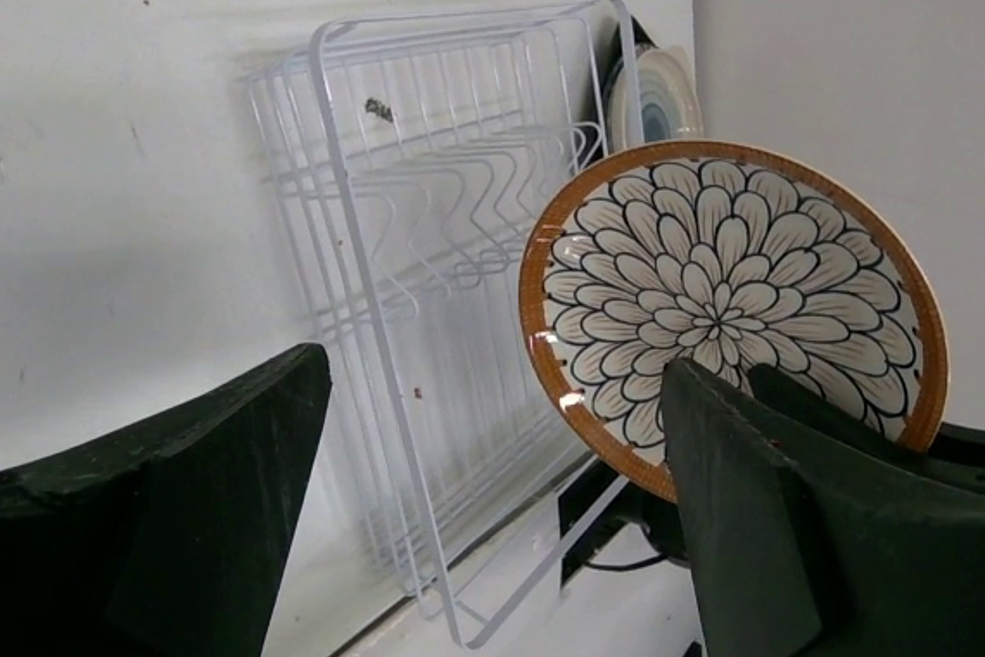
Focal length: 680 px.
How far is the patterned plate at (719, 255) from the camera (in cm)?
32.9
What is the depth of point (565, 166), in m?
0.69
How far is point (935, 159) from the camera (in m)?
0.77
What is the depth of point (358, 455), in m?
0.51
